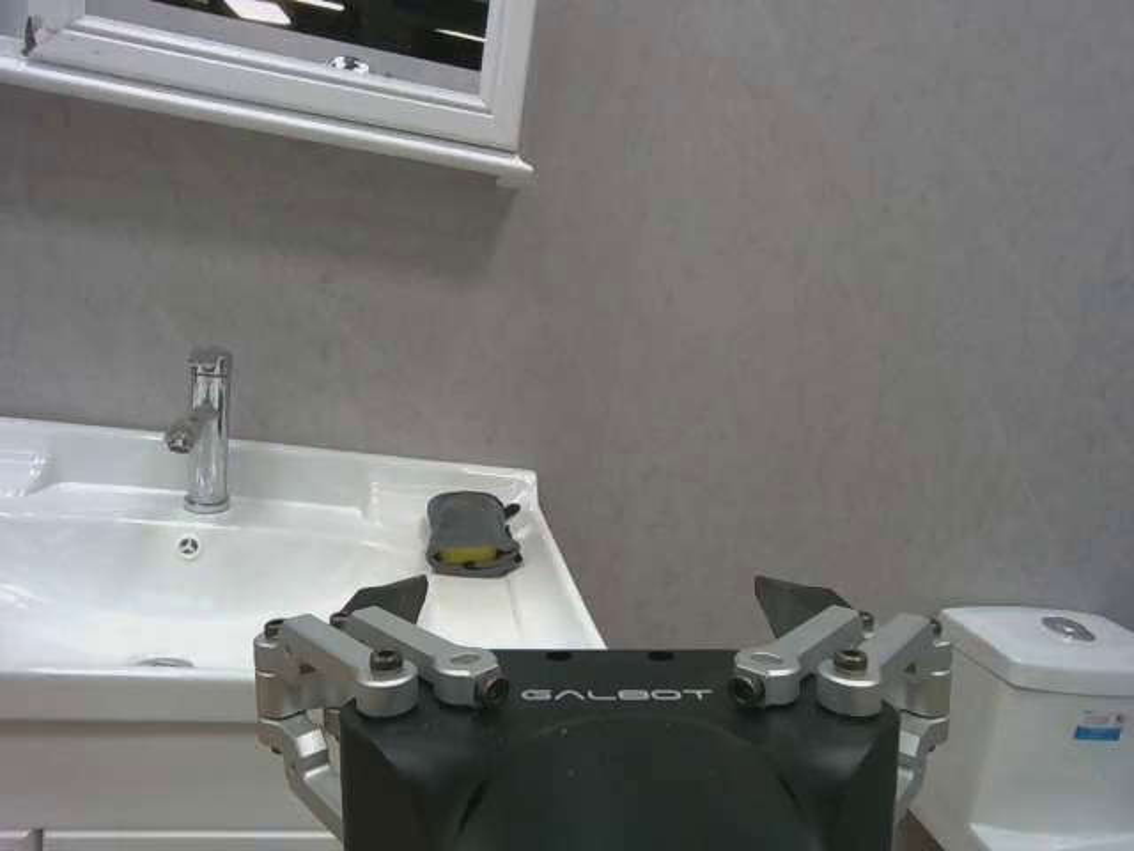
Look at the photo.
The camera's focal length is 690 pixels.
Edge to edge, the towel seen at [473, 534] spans 9.2cm.
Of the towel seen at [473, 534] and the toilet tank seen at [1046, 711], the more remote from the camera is the toilet tank.
